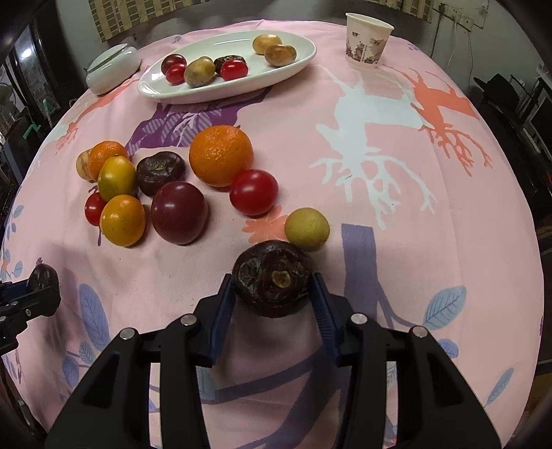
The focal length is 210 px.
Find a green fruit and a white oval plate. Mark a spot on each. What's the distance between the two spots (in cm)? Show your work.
Green fruit: at (305, 228), depth ~ 11.6 cm
White oval plate: at (154, 86), depth ~ 22.1 cm
Gap in the image plane ~ 27.8 cm
Depth gap = 22.1 - 11.6 = 10.5 cm
Straight-line distance = sqrt(gap in the image plane**2 + depth gap**2) = sqrt(27.8**2 + 10.5**2) = 29.7 cm
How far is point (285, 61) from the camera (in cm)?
21.0
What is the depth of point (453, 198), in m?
0.136
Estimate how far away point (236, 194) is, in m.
0.128
